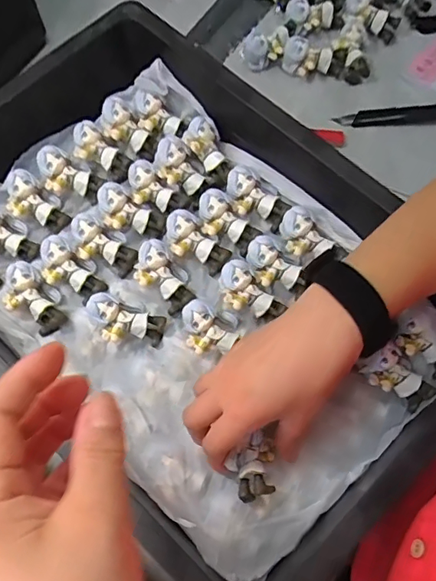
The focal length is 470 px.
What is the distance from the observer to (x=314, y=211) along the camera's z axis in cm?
42.8

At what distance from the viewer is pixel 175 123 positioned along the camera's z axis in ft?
1.62

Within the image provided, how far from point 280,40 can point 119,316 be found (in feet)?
1.15

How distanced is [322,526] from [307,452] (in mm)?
58

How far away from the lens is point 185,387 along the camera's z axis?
1.240ft

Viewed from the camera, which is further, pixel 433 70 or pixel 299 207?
pixel 433 70

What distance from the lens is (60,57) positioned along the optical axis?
46.8 cm

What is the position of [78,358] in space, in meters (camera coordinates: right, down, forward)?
(-0.117, 0.061, 0.396)

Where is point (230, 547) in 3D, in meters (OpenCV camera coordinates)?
(0.008, 0.189, 0.311)

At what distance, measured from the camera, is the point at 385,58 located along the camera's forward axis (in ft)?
1.79

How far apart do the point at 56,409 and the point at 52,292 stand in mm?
233

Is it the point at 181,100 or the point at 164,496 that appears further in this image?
the point at 181,100

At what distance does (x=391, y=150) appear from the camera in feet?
1.73

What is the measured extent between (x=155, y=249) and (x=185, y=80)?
0.17 metres

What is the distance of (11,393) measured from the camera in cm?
17.7

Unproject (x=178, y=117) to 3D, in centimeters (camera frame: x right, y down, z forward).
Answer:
(-3.8, -15.8, 51.2)

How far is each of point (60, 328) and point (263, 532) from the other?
0.24 metres

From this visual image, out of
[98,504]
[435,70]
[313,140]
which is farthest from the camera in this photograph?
[435,70]

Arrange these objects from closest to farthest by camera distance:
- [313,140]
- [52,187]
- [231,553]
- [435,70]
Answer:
[231,553], [313,140], [52,187], [435,70]

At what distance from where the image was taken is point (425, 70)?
1.719 ft

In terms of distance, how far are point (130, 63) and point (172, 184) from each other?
0.428 ft

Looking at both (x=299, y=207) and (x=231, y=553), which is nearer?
(x=231, y=553)

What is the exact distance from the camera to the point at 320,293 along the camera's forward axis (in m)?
0.29
